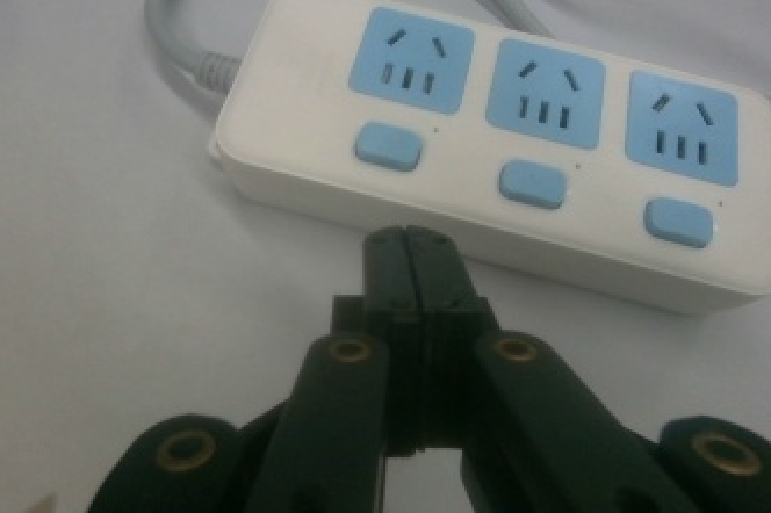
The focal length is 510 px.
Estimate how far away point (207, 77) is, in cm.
16.5
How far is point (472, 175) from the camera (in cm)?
14.4
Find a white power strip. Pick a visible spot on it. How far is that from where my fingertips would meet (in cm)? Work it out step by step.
Where the fingertips would meet: at (399, 263), depth ≈ 11.2 cm
White power strip: at (519, 131), depth ≈ 14.9 cm
Forward = object depth − fingertip depth = 14.9 − 11.2 = 3.7 cm
Right of the fingertips ≈ 3.9 cm
Down from the fingertips ≈ -3.7 cm
Straight-line distance = √(forward² + right² + down²) = √(3.7² + 3.9² + (-3.7)²) = 6.5 cm
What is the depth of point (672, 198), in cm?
14.4
